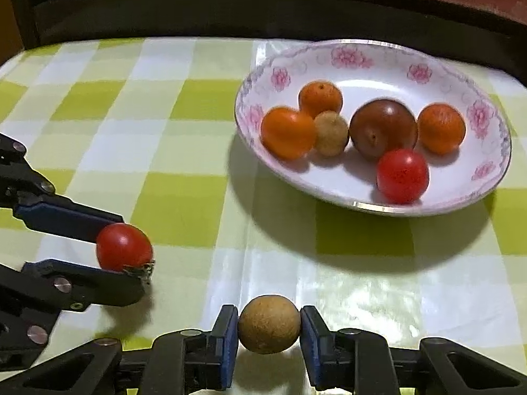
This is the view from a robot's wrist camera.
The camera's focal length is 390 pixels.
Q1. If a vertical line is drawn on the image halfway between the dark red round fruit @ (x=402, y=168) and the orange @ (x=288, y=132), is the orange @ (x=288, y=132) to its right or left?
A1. left

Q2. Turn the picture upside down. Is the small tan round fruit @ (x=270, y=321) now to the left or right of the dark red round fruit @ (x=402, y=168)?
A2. right

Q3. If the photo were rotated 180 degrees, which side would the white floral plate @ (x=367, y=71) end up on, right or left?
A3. left

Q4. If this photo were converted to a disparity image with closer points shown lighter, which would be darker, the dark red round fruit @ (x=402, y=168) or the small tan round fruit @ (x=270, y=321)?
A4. the dark red round fruit

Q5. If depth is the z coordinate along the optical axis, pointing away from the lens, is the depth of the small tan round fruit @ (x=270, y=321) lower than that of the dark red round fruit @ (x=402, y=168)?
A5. yes

